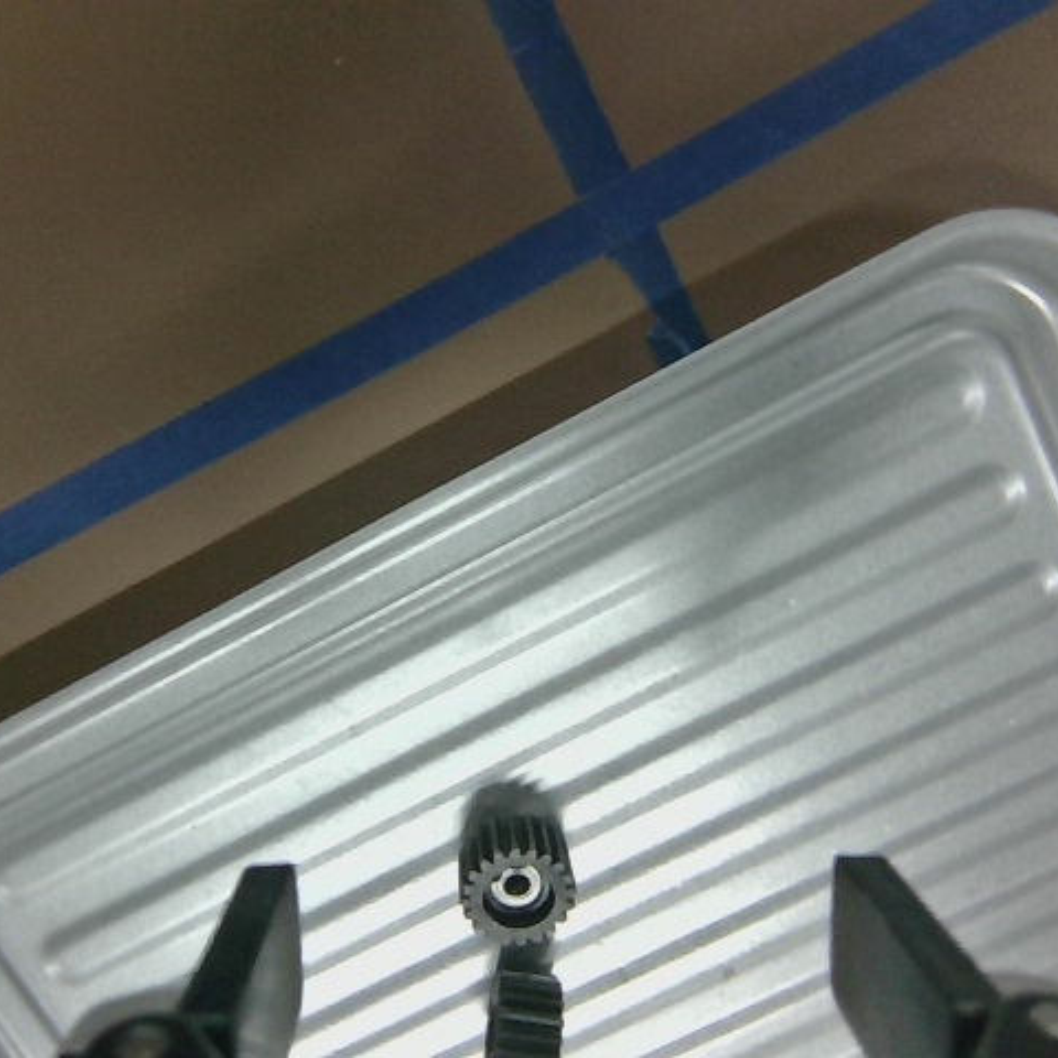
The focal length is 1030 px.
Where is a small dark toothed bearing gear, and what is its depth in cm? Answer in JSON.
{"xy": [516, 876], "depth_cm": 19.4}
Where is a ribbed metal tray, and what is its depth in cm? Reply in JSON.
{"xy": [829, 594], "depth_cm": 18.9}
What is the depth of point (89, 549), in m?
0.188
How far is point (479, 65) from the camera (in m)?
0.171
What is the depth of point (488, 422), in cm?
18.4
